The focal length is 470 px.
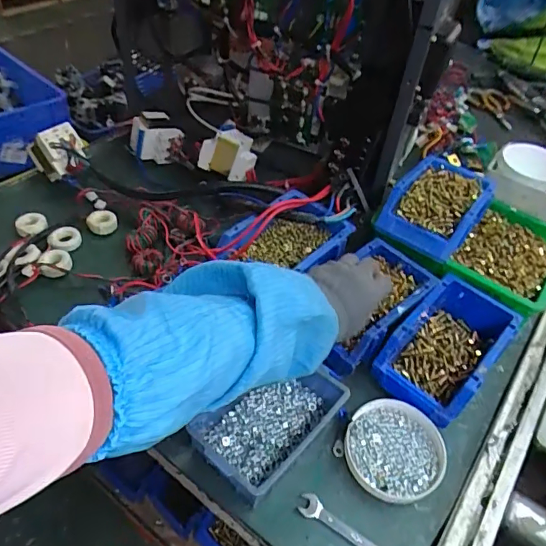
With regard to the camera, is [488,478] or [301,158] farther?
[301,158]

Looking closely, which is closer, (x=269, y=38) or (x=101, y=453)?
(x=101, y=453)

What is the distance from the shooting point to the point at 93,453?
274mm

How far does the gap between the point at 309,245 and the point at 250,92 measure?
41.6 centimetres

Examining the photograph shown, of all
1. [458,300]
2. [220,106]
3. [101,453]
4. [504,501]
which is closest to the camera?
[101,453]

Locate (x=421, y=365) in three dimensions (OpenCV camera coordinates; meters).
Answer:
(0.178, 0.111, 0.568)

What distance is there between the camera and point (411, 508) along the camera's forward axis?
474mm

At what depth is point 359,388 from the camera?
21.68 inches

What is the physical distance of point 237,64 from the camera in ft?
2.858

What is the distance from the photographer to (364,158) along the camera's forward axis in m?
0.705

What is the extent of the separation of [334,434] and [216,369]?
0.796 feet

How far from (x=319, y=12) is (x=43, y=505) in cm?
120.5

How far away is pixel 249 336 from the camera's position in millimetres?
381

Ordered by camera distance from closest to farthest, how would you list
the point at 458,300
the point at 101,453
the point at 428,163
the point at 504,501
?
the point at 101,453 → the point at 504,501 → the point at 458,300 → the point at 428,163

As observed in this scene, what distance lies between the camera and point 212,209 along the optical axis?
77.3 cm

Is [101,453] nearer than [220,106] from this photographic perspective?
Yes

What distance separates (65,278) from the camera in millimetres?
643

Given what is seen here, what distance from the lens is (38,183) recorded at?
0.787m

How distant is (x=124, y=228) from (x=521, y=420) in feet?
1.954

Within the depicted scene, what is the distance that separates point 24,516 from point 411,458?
1016mm

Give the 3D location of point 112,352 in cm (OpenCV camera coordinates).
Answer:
(-9.5, 4.7, 27.8)

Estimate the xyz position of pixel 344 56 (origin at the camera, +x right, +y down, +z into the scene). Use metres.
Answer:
(0.114, -0.347, 0.757)

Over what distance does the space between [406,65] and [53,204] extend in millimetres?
568
